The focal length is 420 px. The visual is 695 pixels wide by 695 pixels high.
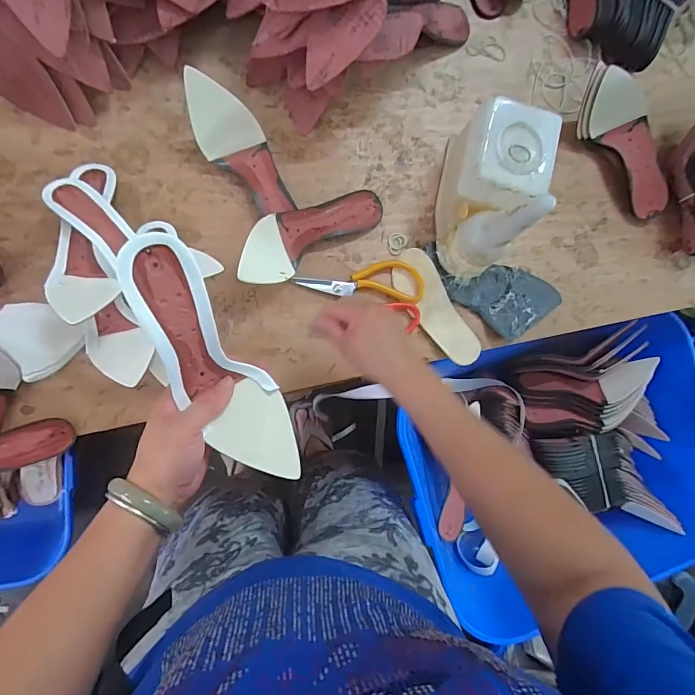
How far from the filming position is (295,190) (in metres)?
0.593

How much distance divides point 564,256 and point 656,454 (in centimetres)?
49.5

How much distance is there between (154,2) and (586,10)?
614mm

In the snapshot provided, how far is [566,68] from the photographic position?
0.664 m

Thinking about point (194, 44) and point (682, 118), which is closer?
point (194, 44)

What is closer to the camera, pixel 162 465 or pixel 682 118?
pixel 162 465

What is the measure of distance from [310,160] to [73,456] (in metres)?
0.950

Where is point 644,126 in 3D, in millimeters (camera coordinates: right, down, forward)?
(446, -332, 633)

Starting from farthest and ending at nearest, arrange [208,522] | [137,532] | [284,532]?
[284,532] → [208,522] → [137,532]

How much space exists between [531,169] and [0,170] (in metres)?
0.664

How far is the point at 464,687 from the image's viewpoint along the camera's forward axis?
0.677 feet

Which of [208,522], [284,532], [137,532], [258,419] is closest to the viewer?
[137,532]

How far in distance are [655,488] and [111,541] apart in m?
0.994

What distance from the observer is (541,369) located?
81.7 centimetres

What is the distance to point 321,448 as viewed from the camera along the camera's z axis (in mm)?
1234

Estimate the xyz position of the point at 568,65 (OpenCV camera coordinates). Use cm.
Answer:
(34.8, -44.5, 66.5)

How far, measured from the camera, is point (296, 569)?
43.3 cm

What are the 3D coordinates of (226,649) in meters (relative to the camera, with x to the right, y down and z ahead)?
(-0.076, 0.189, 0.265)

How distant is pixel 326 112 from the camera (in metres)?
0.612

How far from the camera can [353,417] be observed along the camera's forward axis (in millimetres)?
1329

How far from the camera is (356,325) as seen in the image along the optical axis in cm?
42.8

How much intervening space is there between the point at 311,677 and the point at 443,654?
0.076 meters

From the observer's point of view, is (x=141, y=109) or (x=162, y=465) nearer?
(x=162, y=465)
